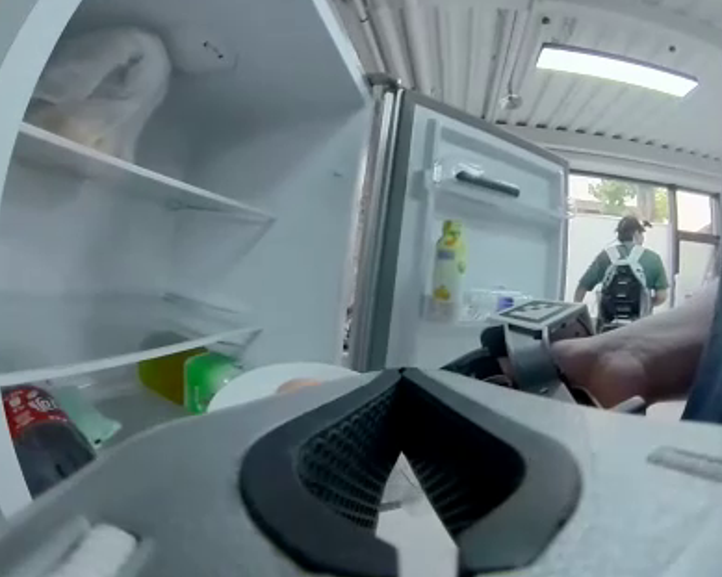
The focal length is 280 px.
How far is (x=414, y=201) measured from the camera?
435mm

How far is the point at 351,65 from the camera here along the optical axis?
340 mm

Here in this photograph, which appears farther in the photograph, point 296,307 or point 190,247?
point 190,247

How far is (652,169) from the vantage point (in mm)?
2132

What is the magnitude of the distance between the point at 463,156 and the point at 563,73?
94.41 inches

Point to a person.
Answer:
[624, 284]

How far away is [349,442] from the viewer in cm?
8.6

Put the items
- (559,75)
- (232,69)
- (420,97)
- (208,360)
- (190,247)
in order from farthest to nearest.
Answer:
(559,75) → (190,247) → (208,360) → (420,97) → (232,69)

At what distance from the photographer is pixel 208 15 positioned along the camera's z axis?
9.14 inches

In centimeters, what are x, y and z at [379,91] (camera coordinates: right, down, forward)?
(2.4, -35.7, 43.2)

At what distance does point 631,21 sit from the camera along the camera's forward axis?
67.2 centimetres

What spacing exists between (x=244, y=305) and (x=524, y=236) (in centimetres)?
57.4

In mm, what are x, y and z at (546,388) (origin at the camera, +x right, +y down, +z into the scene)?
(116, 70, 156)

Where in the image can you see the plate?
[253,384]

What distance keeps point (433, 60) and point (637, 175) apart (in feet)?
9.603

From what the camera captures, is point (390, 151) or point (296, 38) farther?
point (390, 151)

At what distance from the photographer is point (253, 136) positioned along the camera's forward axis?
50.8 cm

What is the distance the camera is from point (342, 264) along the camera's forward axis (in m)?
0.467

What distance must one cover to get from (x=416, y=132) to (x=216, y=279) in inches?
18.66
